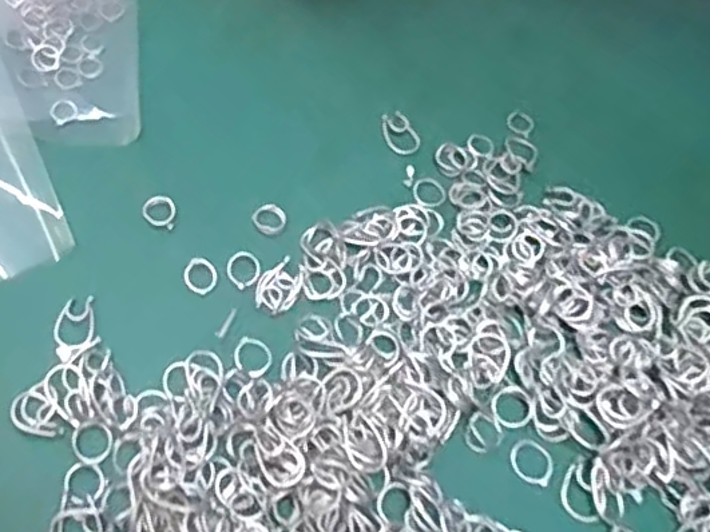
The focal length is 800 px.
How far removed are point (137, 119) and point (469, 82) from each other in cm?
24.9

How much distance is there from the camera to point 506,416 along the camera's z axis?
0.491m

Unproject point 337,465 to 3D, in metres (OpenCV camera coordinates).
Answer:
(-0.013, 0.103, 0.439)

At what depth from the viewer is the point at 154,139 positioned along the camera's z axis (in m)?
0.516

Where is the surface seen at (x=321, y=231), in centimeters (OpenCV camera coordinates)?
(-2.5, -2.3, 51.5)

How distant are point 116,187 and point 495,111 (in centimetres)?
27.9

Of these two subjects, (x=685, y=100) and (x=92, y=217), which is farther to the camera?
(x=685, y=100)

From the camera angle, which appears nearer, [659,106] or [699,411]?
[699,411]

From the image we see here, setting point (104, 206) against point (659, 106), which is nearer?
point (104, 206)

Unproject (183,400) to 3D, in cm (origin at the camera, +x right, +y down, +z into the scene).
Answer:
(-9.8, 7.5, 44.7)

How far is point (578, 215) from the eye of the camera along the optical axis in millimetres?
564

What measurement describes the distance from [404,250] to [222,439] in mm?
166

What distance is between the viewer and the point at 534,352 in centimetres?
50.9

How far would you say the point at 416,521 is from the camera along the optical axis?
0.446m

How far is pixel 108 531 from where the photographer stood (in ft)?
1.327

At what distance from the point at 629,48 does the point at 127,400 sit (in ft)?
1.502

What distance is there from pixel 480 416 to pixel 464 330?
0.049 metres

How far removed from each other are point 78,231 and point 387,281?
19.5 centimetres

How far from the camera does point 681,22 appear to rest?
673 mm

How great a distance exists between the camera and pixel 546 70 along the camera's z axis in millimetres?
624

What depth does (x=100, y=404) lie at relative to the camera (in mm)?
429
